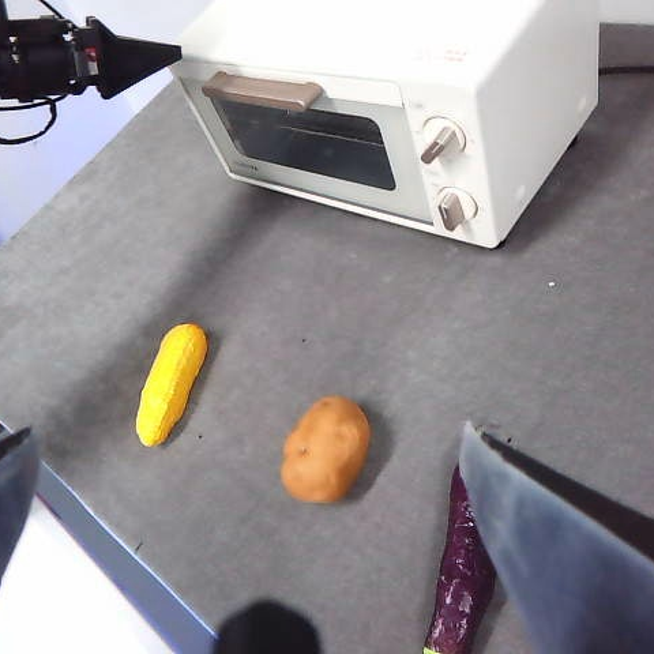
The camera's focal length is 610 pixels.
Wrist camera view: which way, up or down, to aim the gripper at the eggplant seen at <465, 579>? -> down
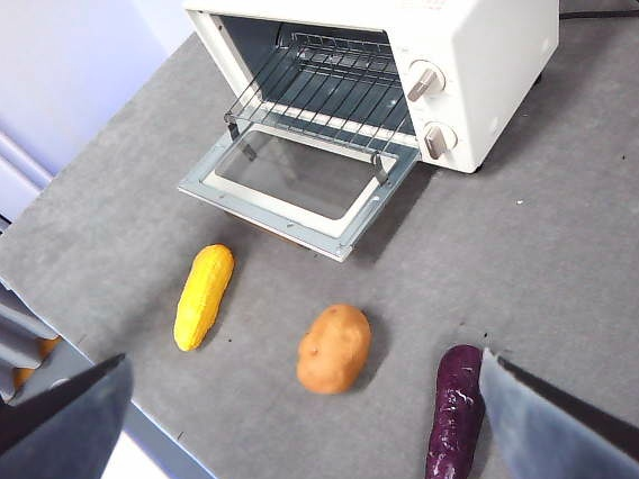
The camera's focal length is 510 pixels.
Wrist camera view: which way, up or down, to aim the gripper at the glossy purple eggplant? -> down
